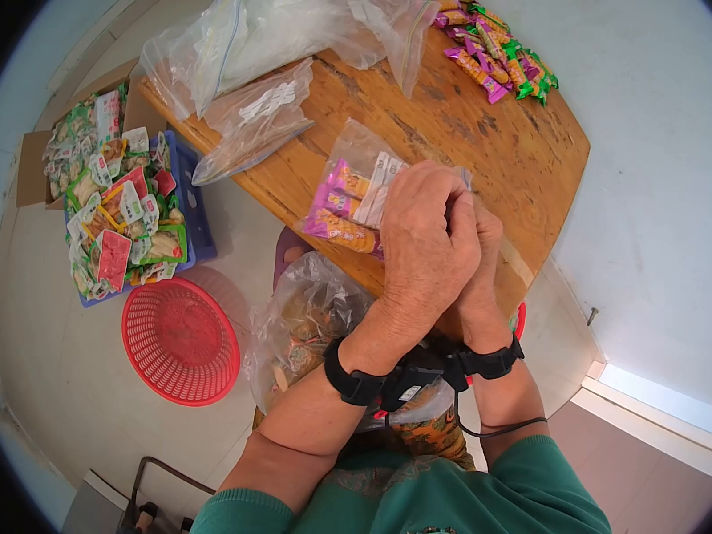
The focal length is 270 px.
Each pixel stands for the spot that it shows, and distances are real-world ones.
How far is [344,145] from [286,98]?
0.076m

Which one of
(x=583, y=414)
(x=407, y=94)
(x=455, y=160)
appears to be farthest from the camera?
(x=583, y=414)

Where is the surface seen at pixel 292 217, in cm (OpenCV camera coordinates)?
(-6.2, -4.8, 25.9)

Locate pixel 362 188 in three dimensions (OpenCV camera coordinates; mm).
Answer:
(5, -73, 248)

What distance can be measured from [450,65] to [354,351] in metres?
0.359

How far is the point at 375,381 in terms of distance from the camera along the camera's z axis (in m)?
0.217

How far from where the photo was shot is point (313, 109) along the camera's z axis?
0.248 meters

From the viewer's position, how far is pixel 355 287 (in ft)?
0.976

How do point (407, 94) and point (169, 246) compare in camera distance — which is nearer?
point (407, 94)

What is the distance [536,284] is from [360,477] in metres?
1.026

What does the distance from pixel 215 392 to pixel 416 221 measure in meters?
0.723

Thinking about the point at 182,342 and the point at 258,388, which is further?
the point at 182,342

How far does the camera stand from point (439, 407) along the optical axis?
300 mm

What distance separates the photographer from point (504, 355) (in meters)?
0.243

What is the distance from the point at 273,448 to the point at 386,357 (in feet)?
0.494

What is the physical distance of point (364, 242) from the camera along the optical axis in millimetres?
246

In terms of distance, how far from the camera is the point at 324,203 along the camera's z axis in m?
0.246

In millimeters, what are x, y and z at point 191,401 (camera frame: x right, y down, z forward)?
(-471, 379, 601)

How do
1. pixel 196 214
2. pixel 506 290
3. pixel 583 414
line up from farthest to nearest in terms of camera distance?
1. pixel 583 414
2. pixel 196 214
3. pixel 506 290

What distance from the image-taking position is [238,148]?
0.716ft

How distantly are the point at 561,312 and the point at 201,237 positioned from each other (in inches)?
55.45

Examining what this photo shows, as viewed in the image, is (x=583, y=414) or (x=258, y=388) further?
(x=583, y=414)

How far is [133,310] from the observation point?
56.5 centimetres
